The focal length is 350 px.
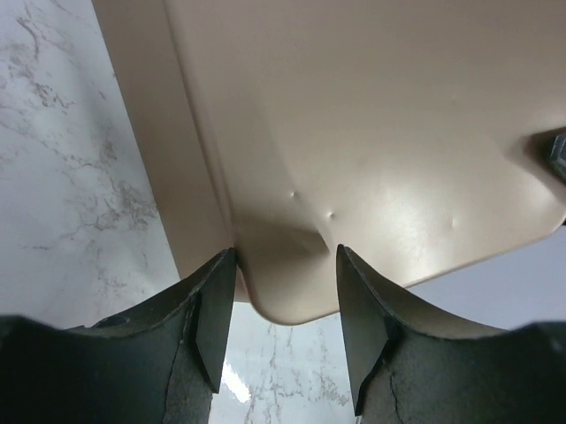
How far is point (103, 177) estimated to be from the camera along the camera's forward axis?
152 mm

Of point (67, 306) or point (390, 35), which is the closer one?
point (67, 306)

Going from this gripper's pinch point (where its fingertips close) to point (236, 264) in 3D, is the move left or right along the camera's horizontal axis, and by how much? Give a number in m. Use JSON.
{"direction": "left", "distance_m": 0.020}

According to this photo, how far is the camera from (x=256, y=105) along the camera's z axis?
14.9 centimetres

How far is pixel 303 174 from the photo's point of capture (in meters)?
0.155

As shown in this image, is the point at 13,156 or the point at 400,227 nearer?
the point at 13,156

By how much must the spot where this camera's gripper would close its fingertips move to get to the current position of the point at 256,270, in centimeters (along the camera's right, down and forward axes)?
(-1.2, 0.6, 0.1)

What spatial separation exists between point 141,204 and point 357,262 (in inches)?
4.29

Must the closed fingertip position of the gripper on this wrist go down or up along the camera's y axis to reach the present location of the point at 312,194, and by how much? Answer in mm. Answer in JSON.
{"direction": "up", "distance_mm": 27}

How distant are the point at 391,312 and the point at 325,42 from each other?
12.6 centimetres

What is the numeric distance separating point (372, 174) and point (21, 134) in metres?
0.143

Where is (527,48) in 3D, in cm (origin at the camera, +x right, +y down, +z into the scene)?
(12.2, -8.4, 17.4)

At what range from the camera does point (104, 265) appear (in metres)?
0.150

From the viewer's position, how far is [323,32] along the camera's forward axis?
0.155m

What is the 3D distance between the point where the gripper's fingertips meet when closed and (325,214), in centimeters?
2.8

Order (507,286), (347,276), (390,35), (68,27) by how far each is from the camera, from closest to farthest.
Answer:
(347,276) < (68,27) < (390,35) < (507,286)

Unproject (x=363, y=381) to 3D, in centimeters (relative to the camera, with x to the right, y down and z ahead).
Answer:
(2.1, 4.7, 9.5)

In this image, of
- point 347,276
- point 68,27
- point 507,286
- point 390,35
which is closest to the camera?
point 347,276

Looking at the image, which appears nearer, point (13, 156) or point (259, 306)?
point (13, 156)

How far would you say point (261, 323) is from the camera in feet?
0.824

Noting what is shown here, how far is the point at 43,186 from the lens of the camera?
5.15 inches

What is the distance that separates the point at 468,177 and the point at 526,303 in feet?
1.508

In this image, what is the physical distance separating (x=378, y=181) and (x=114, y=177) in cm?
12.2

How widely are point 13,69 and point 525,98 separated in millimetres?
227

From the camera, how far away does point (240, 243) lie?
148 mm

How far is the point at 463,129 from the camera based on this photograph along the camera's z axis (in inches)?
6.71

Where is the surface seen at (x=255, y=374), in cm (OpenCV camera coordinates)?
(-2.3, 11.2, 24.0)
